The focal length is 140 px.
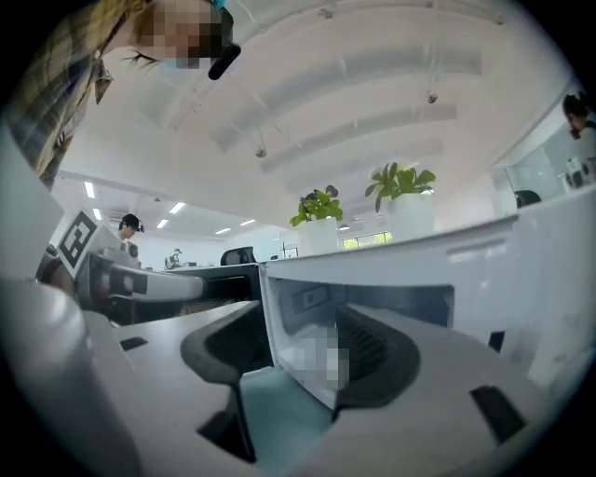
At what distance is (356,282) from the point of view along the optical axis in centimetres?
11.8

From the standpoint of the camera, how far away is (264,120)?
2.213 meters

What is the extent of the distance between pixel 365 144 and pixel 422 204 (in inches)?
154.55

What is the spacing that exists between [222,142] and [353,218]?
17.741ft

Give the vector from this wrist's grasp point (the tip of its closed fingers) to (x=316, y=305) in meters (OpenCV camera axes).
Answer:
(0.056, 0.145, 0.264)

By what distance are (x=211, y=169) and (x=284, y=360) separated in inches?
131.99

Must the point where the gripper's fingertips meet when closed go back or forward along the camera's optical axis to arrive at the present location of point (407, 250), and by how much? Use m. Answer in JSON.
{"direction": "back", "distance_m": 0.024}

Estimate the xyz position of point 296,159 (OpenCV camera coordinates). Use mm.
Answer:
(-63, -2020, 3498)

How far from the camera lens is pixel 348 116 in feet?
7.671

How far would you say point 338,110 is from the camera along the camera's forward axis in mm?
2191

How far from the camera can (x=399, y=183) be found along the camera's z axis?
0.193 m

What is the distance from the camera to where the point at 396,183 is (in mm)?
195

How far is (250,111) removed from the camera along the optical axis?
6.447ft

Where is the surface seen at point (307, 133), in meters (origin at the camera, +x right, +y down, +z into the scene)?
(0.199, -2.289, 2.764)

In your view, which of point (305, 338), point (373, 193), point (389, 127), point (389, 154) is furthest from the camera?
point (389, 154)

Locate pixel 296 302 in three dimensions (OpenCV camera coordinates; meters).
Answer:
(-0.006, 0.168, 0.331)

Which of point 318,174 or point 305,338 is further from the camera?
point 318,174

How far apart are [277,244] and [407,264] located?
215.51 inches

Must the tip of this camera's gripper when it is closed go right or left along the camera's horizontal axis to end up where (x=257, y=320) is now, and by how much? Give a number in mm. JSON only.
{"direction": "left", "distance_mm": 20}

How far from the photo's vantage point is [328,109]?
2.167m

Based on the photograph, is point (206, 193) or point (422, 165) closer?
point (206, 193)

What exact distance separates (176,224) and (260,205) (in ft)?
10.172

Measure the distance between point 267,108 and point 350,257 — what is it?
301.3cm

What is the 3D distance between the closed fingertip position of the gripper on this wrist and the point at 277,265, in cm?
13.6

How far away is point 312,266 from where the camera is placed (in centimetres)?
16.6

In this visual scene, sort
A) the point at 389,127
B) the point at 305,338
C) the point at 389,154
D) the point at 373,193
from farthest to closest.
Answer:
the point at 389,154 → the point at 389,127 → the point at 305,338 → the point at 373,193
